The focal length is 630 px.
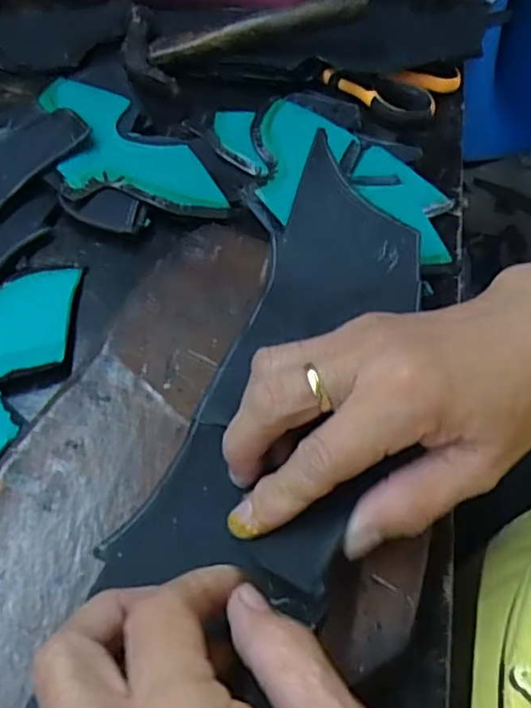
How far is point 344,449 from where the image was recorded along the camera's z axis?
0.227 m

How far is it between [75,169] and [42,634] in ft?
0.880

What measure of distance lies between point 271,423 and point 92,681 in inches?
3.88

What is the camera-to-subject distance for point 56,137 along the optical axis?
15.40 inches

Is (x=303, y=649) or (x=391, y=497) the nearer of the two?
(x=303, y=649)

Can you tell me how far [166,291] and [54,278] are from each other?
6.7 cm

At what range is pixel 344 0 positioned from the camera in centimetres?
45.2

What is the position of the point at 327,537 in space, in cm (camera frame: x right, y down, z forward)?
(2.3, 6.7, 23.2)

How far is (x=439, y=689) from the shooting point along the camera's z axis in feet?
0.802

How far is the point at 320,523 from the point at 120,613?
3.07 inches

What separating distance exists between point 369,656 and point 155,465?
112mm

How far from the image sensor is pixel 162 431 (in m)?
0.281

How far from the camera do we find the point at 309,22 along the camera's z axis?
45.8 cm

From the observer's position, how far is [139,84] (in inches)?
18.72

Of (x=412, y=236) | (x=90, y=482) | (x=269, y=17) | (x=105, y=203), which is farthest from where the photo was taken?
(x=269, y=17)

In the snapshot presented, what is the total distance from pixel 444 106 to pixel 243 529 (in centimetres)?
39.3

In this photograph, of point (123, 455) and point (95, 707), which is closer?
point (95, 707)

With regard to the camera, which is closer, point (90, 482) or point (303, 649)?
point (303, 649)

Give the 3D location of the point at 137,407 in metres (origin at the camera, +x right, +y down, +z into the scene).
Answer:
(-0.058, 0.024, 0.289)

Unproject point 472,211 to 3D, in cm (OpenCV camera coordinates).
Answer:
(50.7, -34.9, 153.5)

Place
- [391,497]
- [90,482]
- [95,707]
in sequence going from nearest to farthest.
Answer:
[95,707]
[391,497]
[90,482]

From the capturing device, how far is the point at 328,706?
0.553 ft

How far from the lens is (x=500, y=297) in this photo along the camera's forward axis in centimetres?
25.5
